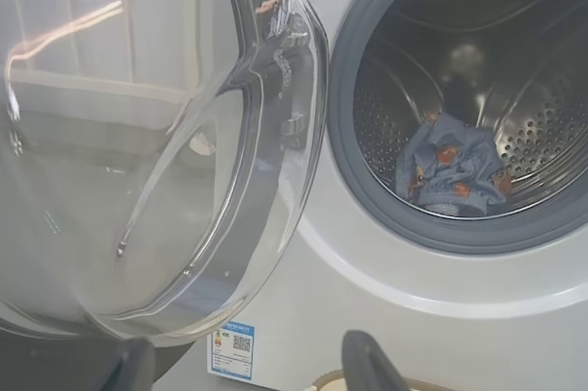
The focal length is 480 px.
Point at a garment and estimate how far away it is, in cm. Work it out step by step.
Position in the image: (449, 172)
Edges: (403, 150), (510, 188)
Apparent size = sqrt((510 - 403)**2 + (188 - 150)**2) = 114 px
Real size ~ 15.1 cm
Distance = focal length * real size / apparent size = 480 * 15.1 / 114 = 63.6 cm
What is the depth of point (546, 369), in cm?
55.7
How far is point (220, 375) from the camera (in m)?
0.727
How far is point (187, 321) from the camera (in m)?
0.297
